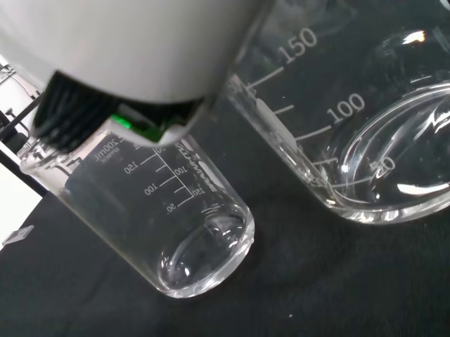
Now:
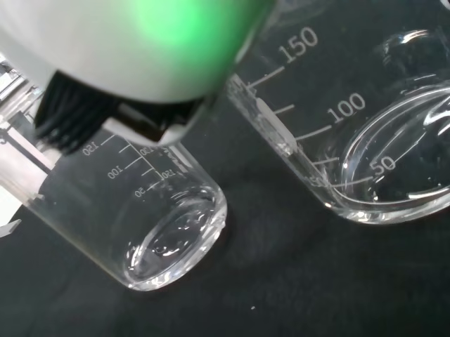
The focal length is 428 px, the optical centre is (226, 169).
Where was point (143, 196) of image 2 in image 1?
[173, 211]
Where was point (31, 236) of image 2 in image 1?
[45, 241]
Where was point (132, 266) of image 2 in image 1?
[166, 274]
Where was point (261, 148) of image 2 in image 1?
[282, 171]
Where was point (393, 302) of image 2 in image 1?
[417, 314]
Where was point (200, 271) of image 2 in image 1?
[233, 282]
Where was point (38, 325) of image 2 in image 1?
[69, 327]
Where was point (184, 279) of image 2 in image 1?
[219, 288]
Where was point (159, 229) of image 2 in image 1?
[190, 241]
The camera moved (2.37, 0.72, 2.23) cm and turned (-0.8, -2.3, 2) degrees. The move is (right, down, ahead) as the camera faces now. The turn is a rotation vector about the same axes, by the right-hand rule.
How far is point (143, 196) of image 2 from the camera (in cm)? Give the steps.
In image 1: (173, 211)
Lens distortion: small
Corrected for the turn = (173, 211) rotated by (0.8, 2.3, -2) degrees = (192, 206)
Parallax in x = 192 - 143 = 49 px
Pixels from centre = 192 - 226 = -34 px
Depth = (focal length * move right - pixels from centre * move ahead) / parallax = (428 * 2.37 - (-34) * 2.23) / 49 = (1014.36 - (-75.82)) / 49 = 1090.18 / 49 = 22.2 cm
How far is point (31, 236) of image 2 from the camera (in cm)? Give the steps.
In image 1: (45, 241)
Lens distortion: small
Corrected for the turn = (45, 241) rotated by (0.8, 2.3, -2) degrees = (68, 240)
Parallax in x = 68 - 31 = 37 px
Pixels from centre = 68 - 226 = -158 px
Depth = (focal length * move right - pixels from centre * move ahead) / parallax = (428 * 2.37 - (-158) * 2.23) / 37 = (1014.36 - (-352.34)) / 37 = 1366.7 / 37 = 36.9 cm
